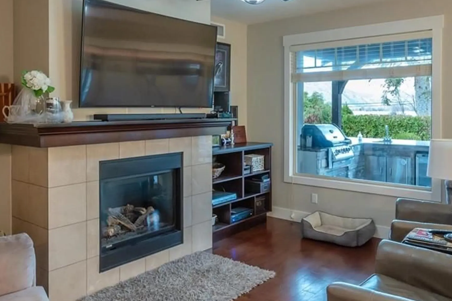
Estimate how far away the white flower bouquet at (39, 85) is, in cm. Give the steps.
Opposite edges: (24, 72), (51, 93)
Physical span ≈ 22.9 cm
Apparent span = sqrt((51 - 24)^2 + (93 - 72)^2) = 34 px
Focal length ≈ 400 px
Distance = focal length * physical span / apparent span = 400 * 22.9 / 34 = 269.4 cm
